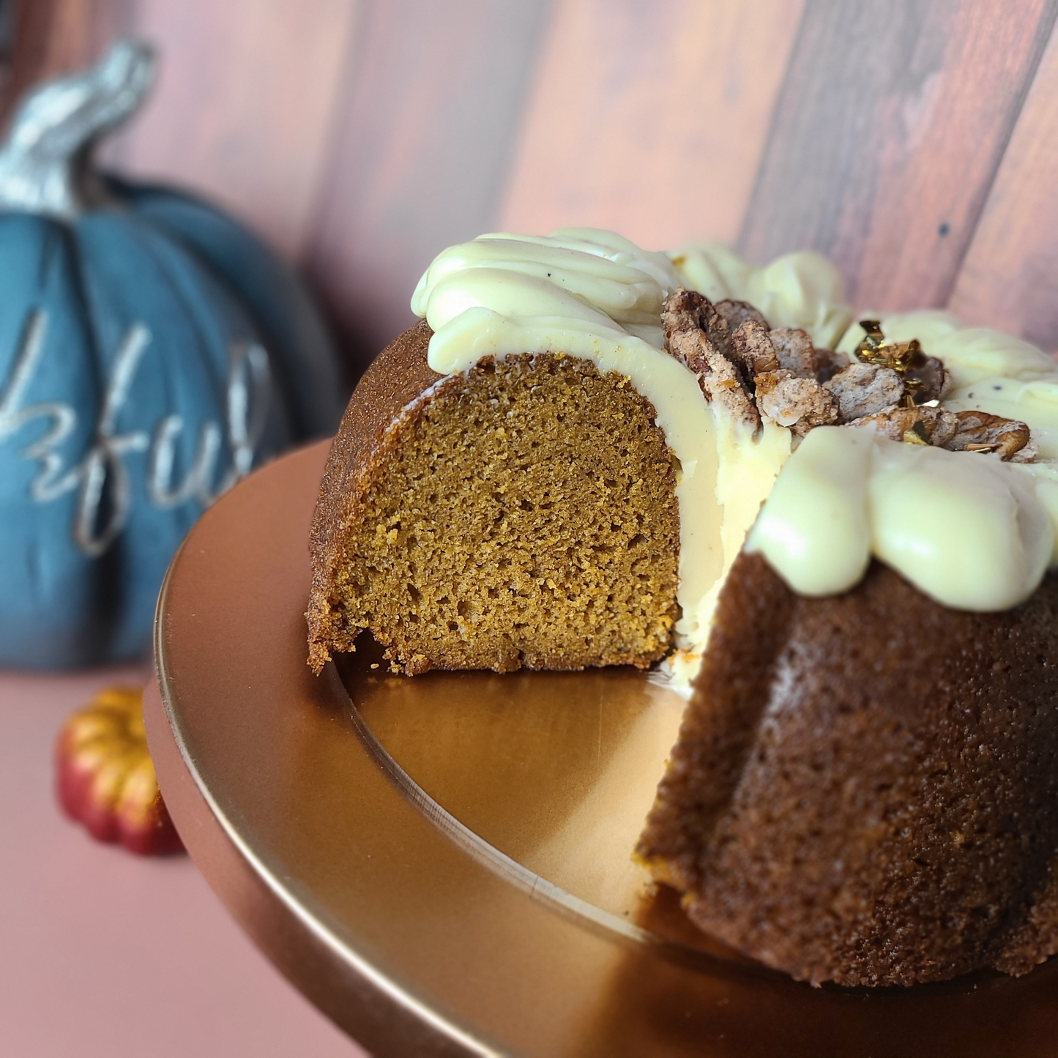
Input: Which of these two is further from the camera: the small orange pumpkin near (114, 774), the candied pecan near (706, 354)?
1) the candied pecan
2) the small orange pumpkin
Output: 2
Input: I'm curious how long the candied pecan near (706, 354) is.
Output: 0.04 m
